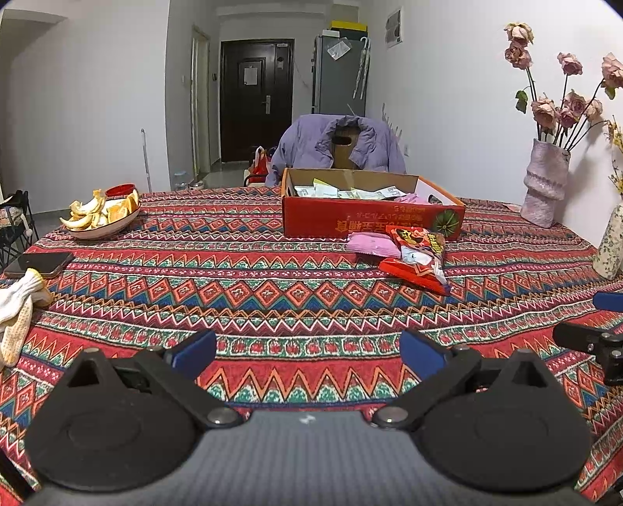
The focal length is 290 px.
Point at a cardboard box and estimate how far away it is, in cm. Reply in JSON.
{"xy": [306, 216], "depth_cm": 45.6}
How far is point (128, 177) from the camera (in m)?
2.454
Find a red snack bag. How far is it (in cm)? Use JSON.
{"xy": [420, 266], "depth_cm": 35.1}
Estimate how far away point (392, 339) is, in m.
0.281
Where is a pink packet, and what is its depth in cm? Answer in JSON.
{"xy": [368, 243], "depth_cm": 39.2}
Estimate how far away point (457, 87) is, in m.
1.142
